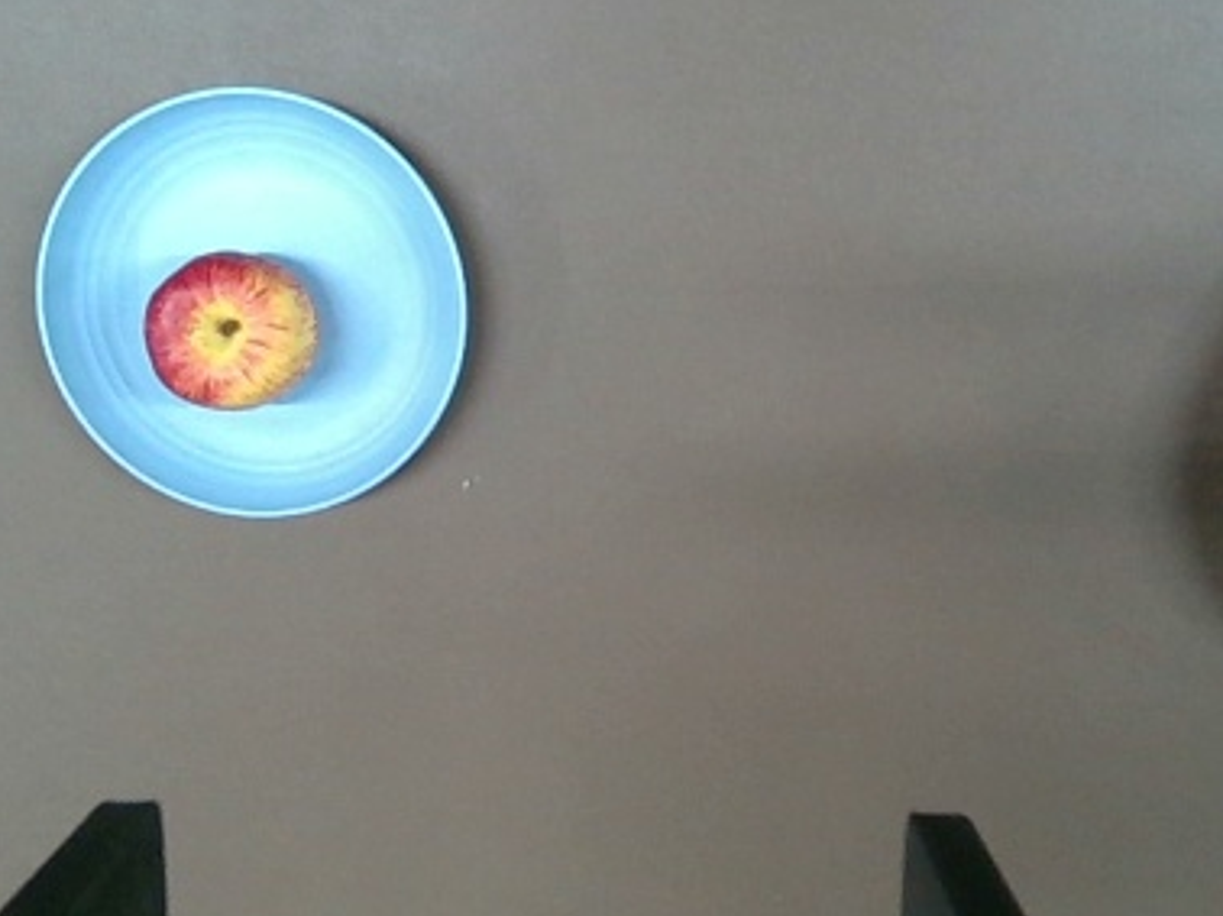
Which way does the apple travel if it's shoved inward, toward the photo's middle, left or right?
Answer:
right
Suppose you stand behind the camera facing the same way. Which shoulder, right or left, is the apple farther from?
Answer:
right
